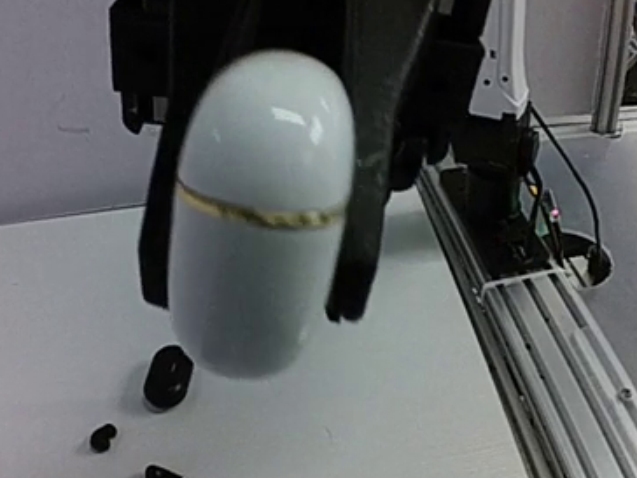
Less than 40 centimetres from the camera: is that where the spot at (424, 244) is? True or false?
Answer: false
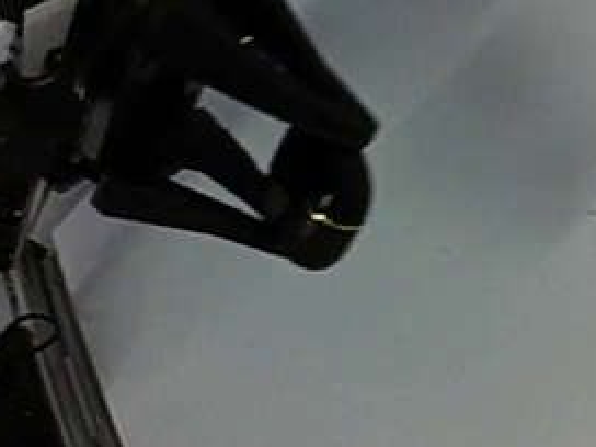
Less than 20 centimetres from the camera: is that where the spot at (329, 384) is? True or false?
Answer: false
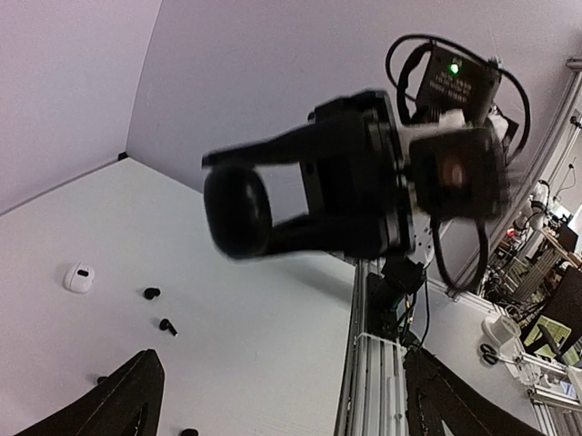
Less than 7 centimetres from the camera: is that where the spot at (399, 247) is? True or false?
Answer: false
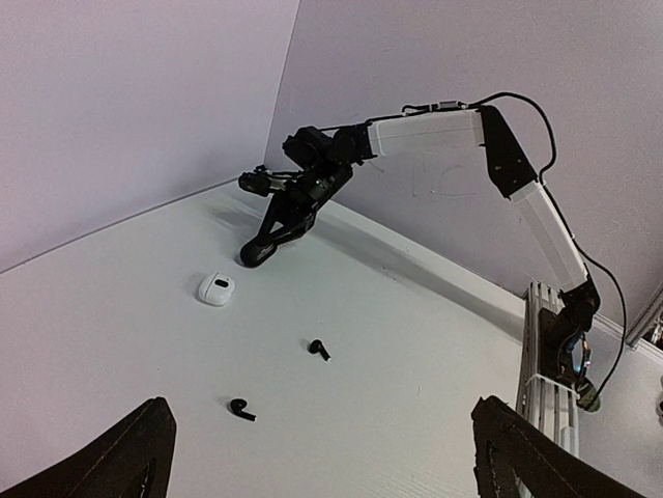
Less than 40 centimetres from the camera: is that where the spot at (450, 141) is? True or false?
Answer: false
